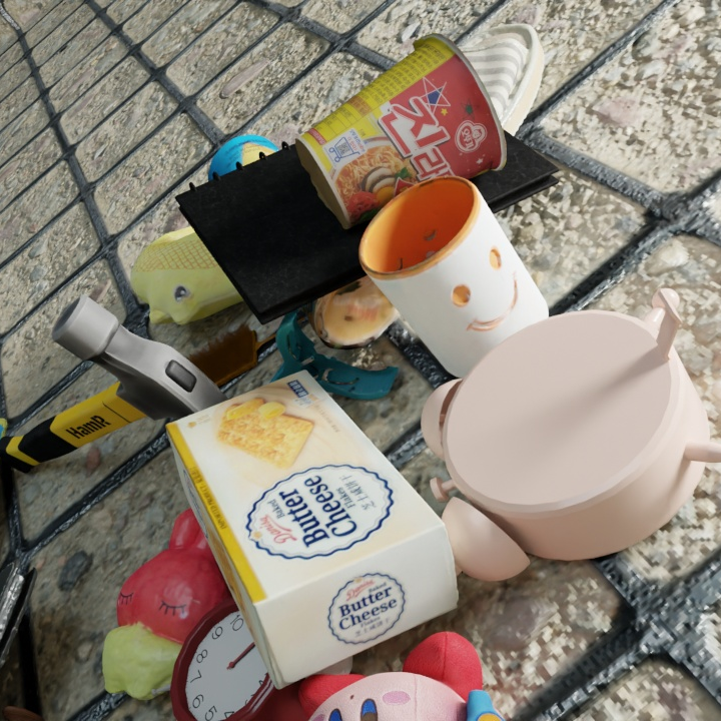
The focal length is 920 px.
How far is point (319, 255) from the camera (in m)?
0.657
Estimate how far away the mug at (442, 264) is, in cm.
57.9
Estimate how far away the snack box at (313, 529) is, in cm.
53.2
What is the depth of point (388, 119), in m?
0.554
